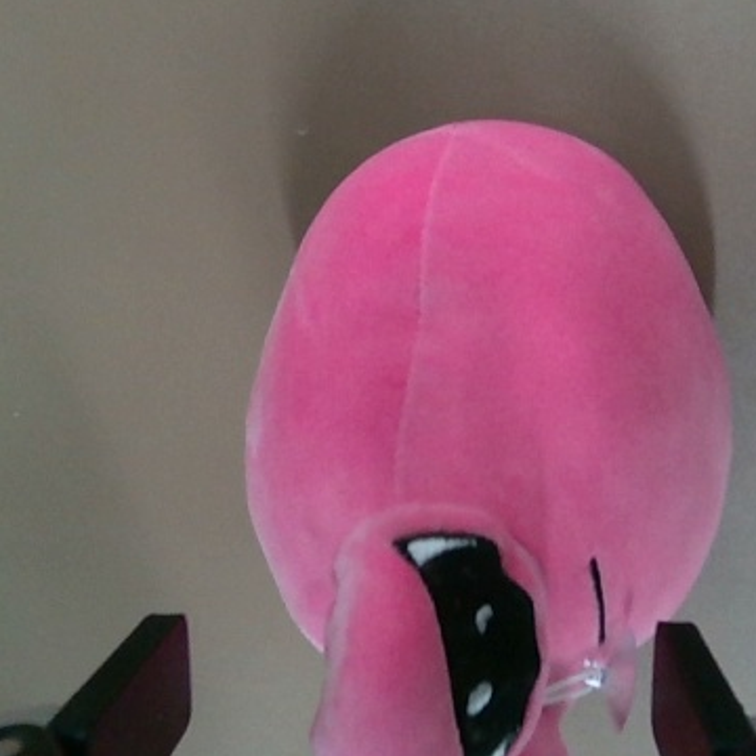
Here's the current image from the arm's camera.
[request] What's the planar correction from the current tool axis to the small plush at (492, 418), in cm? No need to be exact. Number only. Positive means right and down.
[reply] +1, -5
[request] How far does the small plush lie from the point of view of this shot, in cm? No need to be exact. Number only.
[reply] 18
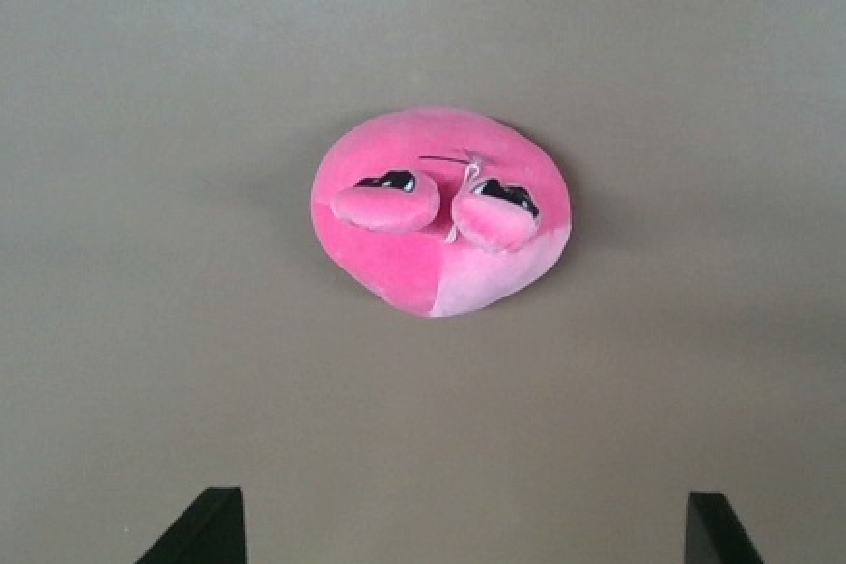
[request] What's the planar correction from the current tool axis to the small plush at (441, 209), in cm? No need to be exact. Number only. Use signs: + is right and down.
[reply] -4, -7
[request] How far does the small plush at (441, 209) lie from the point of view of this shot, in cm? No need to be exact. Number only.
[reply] 47
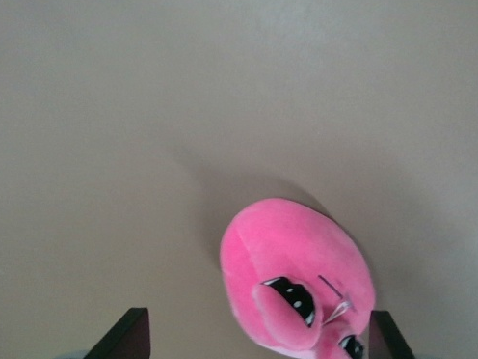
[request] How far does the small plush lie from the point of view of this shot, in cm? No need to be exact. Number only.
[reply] 33
